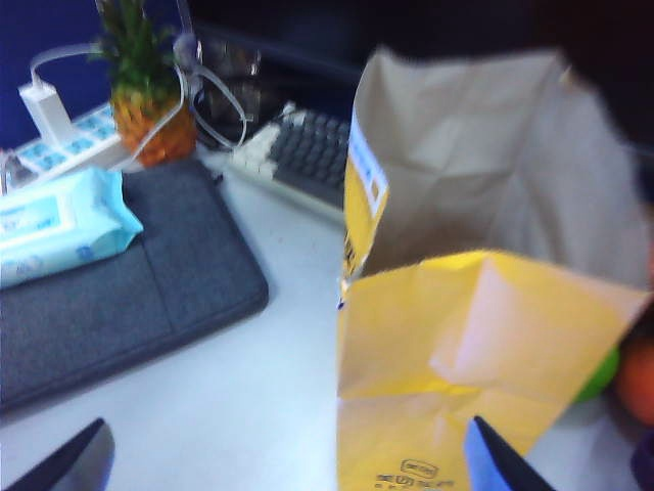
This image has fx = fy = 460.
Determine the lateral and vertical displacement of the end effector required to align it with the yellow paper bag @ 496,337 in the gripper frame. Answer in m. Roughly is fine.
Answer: right: 0.07 m / down: 0.03 m
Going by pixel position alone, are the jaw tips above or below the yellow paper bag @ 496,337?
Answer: below
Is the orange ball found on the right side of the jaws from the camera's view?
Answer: yep
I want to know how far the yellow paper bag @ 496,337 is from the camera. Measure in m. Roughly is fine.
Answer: 0.17 m
